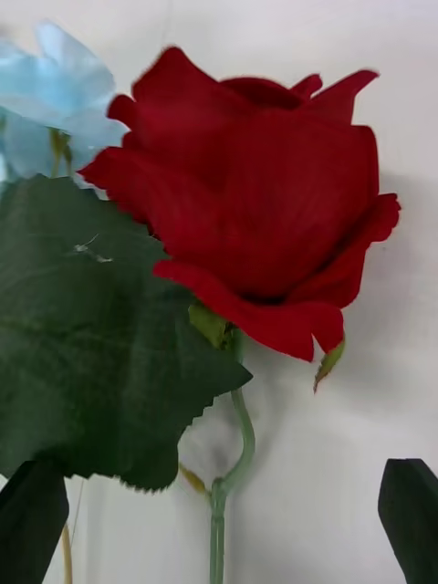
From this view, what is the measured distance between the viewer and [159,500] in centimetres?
16.3

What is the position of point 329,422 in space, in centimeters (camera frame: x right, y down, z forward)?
(4.3, 4.8, 13.3)

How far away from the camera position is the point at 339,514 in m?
0.13

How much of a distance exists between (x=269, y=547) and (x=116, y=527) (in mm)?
77

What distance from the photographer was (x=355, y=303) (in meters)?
0.13

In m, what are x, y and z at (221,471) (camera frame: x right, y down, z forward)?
(0.003, 0.075, 0.150)

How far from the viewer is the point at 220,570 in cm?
14.6

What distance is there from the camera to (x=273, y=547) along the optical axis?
0.462ft

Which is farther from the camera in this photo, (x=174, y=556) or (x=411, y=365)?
(x=174, y=556)

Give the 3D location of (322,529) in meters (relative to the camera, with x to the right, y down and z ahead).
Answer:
(0.041, 0.089, 0.133)

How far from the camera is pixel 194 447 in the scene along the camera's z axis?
156 mm

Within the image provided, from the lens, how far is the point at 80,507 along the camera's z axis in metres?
0.18

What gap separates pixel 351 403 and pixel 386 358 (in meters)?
0.02

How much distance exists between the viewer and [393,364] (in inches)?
4.89

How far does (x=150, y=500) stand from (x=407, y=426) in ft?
0.38

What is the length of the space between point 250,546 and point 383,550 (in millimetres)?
51

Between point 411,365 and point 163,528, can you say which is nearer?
point 411,365

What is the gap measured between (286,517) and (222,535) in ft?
0.10

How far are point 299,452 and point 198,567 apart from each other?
72 millimetres

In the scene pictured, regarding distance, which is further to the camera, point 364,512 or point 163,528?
point 163,528

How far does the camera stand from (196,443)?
155mm
